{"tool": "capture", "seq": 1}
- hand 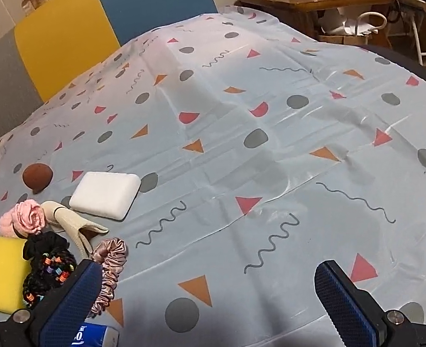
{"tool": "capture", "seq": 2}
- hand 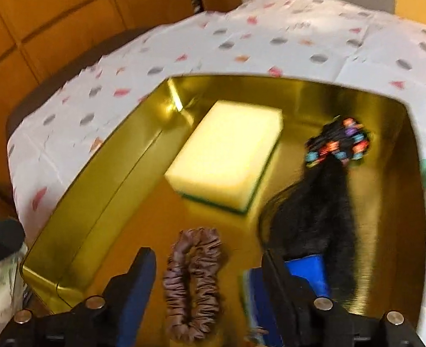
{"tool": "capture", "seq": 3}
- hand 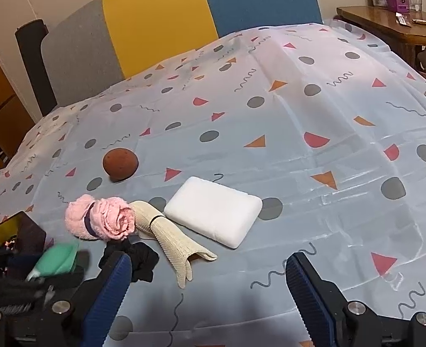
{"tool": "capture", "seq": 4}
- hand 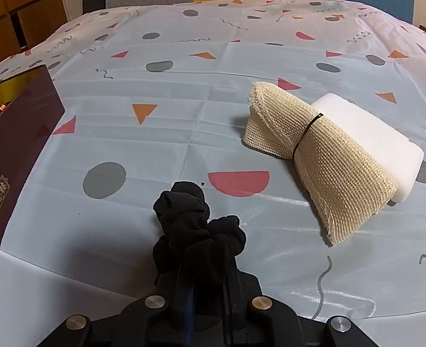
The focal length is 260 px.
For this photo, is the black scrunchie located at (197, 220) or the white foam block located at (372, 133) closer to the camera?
black scrunchie
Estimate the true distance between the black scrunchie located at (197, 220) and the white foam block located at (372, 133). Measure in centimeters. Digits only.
14.1
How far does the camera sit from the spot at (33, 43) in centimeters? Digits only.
91.9
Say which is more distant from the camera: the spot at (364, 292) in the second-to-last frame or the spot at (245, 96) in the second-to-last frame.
spot at (245, 96) in the second-to-last frame
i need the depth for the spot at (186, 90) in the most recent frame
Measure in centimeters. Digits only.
23.0
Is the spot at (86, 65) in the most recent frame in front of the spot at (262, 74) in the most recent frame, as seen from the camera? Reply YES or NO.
NO
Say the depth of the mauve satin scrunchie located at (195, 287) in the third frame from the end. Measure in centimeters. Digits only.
16.3
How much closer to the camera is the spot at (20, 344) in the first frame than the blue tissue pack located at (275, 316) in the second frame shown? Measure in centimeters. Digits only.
3.5
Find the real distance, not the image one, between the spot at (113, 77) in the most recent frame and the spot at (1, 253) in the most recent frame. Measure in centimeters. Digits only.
21.7
